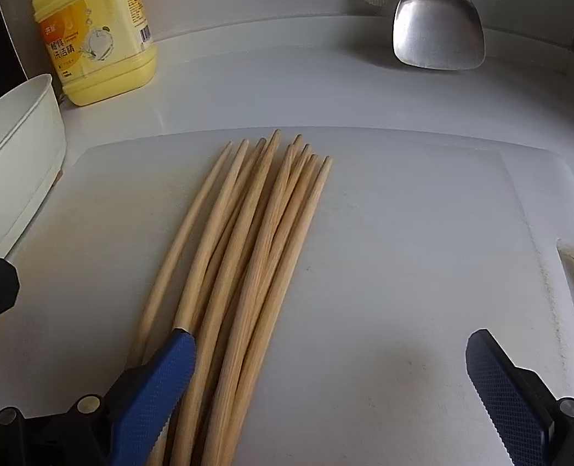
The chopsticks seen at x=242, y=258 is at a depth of 15.3 cm.
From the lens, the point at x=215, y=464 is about 9.7 cm away.
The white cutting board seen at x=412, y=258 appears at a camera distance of 14.7 cm.
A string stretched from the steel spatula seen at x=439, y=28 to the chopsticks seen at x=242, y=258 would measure 28.8 cm.
